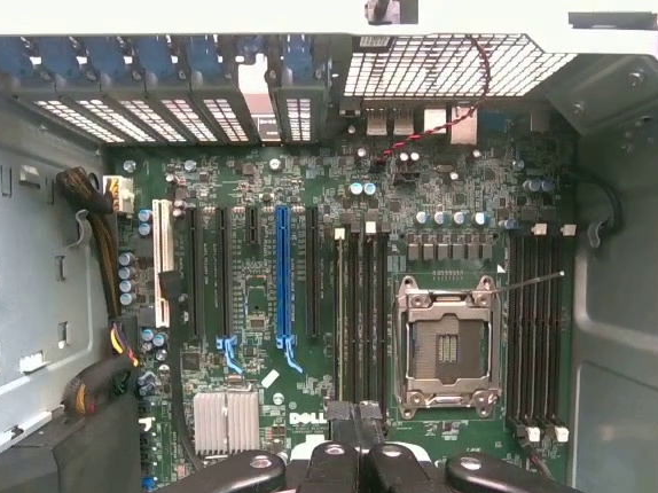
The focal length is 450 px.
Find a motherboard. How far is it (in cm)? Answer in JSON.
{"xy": [344, 270], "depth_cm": 32.0}
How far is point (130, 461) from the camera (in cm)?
28.6
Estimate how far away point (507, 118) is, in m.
0.31
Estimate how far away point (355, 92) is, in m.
0.27
